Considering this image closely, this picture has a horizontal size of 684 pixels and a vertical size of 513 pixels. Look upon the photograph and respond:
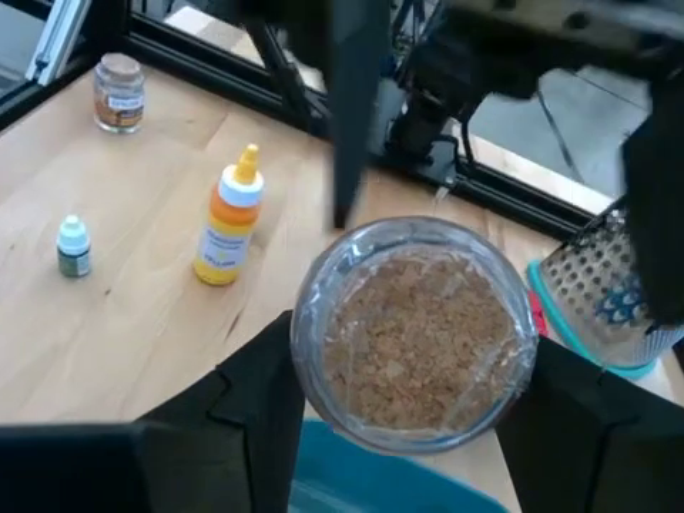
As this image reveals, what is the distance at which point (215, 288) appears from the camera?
0.36 m

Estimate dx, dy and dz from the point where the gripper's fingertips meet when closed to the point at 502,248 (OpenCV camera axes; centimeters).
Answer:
(17.4, -2.7, 42.9)

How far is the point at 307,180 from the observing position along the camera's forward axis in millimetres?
489

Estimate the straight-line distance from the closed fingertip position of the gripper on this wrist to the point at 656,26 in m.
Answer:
0.10

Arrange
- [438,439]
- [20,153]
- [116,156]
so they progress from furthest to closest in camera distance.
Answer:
[116,156]
[20,153]
[438,439]

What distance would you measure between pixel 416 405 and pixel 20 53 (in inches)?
83.35

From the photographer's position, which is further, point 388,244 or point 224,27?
point 224,27

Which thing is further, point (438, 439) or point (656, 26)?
point (656, 26)

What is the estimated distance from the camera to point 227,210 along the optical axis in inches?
12.07

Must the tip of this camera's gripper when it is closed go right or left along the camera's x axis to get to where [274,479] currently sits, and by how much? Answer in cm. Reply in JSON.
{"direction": "left", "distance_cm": 2.5}

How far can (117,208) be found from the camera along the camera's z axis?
373 mm

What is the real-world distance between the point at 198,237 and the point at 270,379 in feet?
1.09

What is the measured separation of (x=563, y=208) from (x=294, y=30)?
0.59m

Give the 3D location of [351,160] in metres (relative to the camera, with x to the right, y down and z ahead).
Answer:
(0.002, -0.018, 0.089)

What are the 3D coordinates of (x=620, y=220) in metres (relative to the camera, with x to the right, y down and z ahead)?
(0.267, -0.035, 0.435)

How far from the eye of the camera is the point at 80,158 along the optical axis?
0.39 m

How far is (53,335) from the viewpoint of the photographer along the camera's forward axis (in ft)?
0.95

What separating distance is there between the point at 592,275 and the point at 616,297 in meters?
0.03

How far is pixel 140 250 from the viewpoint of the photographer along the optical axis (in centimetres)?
35.5

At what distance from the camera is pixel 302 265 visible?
15.92 inches

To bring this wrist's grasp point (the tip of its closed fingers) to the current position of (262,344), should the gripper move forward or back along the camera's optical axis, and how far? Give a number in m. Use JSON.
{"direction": "back", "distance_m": 0.024}

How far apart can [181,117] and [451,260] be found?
0.47 meters

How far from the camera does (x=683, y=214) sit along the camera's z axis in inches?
3.57

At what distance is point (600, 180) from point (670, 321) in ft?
10.88

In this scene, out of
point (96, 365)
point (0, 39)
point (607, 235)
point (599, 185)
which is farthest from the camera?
point (599, 185)

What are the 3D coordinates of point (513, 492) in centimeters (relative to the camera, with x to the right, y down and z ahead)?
(12.4, 17.0, 33.1)

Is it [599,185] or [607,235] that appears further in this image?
[599,185]
